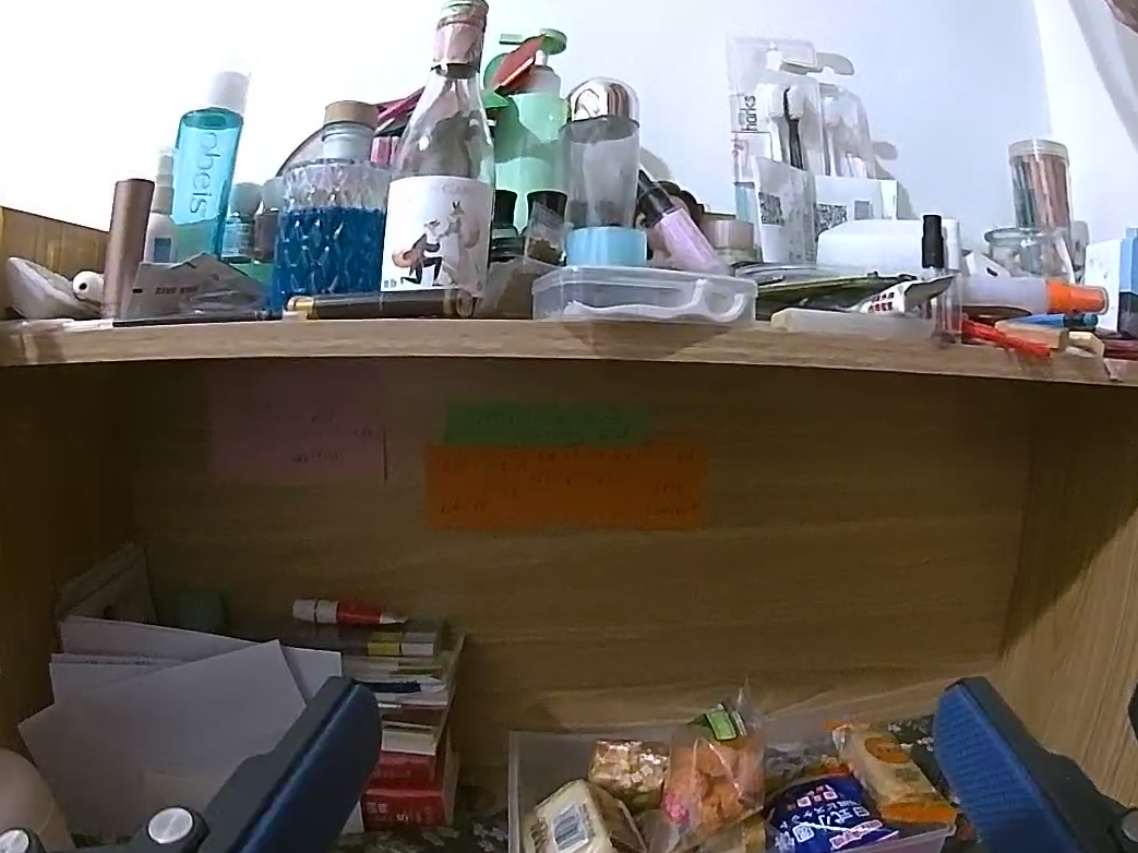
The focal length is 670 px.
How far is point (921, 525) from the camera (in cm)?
55.7
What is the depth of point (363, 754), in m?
0.09
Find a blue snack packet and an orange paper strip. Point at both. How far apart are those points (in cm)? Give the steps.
Blue snack packet: pixel (819, 814), depth ≈ 35.5 cm
Orange paper strip: pixel (480, 489), depth ≈ 48.2 cm
Offset across the image ≈ 29.5 cm
Depth offset = 48.2 - 35.5 = 12.7 cm
Total distance = √(offset across the image² + depth offset²) = √(29.5² + 12.7²) = 32.1 cm
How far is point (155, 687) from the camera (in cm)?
31.3
